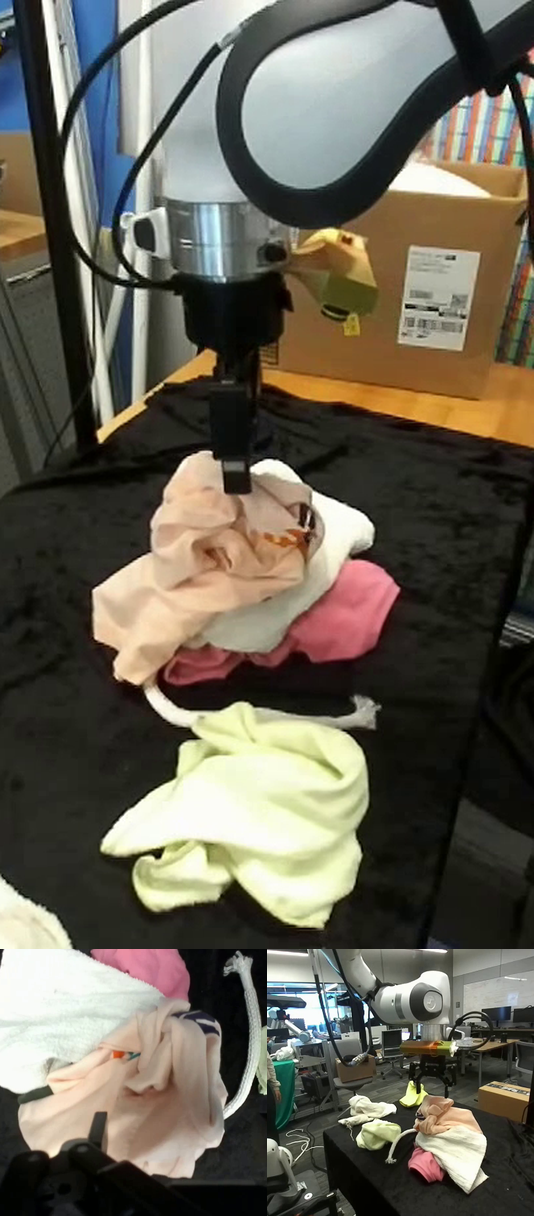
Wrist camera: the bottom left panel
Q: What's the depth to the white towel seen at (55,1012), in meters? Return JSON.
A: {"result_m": 0.260}
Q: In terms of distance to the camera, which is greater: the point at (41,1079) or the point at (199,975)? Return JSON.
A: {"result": "point at (199,975)"}
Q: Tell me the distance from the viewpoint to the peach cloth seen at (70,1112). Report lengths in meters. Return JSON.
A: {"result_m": 0.257}
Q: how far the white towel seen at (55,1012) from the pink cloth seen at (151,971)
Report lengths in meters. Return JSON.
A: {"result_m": 0.103}
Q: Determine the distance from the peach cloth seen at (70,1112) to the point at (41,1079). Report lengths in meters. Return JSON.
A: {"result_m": 0.042}
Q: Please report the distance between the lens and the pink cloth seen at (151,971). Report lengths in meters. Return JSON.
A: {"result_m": 0.271}
